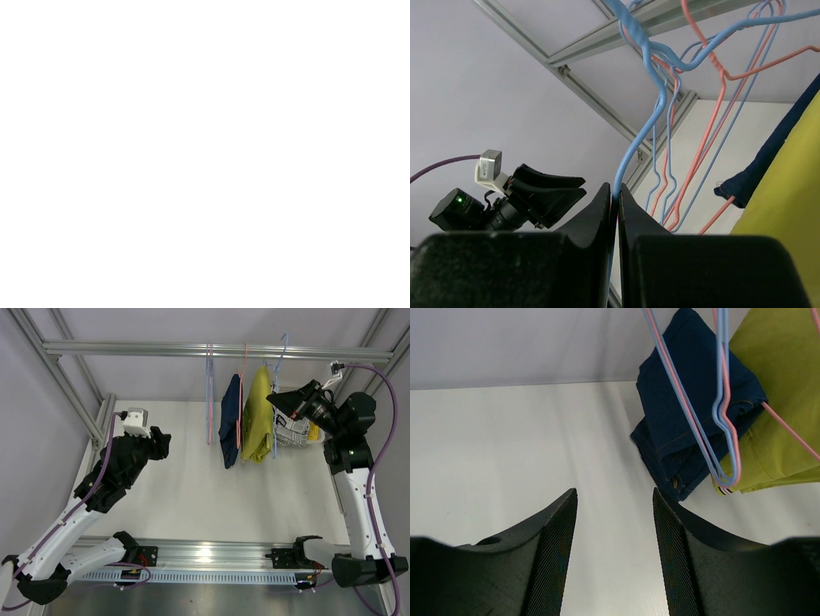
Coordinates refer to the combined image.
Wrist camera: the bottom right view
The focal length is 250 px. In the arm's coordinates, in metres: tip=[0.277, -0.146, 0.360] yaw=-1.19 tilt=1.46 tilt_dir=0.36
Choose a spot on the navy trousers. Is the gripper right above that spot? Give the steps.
Navy trousers: pixel (692, 391)
Spot straight below the gripper: (584, 582)
Offset right in the picture ≈ 0.144 m
Offset up in the picture ≈ 0.249 m
Picture right, in the arm's axes = (cos(yaw), sin(yaw)) = (cos(-1.19), sin(-1.19)) = (0.372, -0.928)
Picture up, in the arm's axes = (-sin(yaw), cos(yaw)) = (0.928, 0.372)
Move = offset right × picture right + offset up × picture up = 0.144 × (0.372, -0.928) + 0.249 × (0.928, 0.372) = (0.285, -0.041) m
Goal = tip + move = (0.277, -0.146) + (0.285, -0.041) = (0.562, -0.187) m
Length of the move = √(0.285² + (-0.041)²) = 0.288 m
Lined up (within 0.02 m)? 0.288 ≥ 0.02, so no
